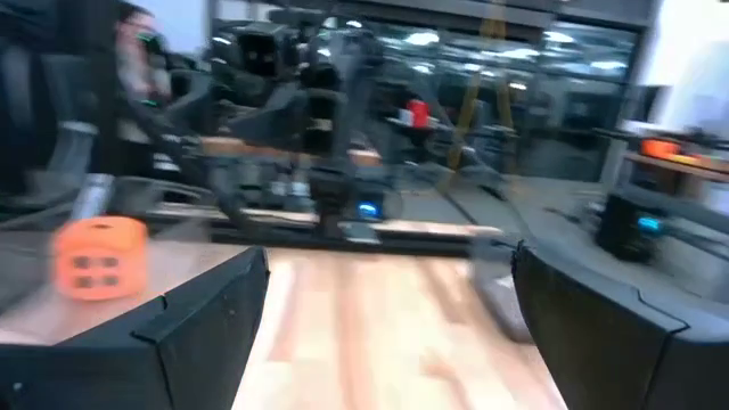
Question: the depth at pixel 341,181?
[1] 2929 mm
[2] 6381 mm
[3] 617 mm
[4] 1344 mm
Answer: [3]

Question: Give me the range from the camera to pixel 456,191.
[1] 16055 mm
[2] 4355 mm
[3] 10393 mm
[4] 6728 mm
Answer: [2]

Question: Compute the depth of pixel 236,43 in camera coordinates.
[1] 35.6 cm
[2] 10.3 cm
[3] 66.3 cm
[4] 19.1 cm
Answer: [1]

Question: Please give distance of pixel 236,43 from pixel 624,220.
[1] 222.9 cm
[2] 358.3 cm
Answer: [2]

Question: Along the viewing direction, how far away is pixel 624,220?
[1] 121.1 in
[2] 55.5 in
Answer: [1]

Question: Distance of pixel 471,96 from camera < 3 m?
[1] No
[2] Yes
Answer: [1]

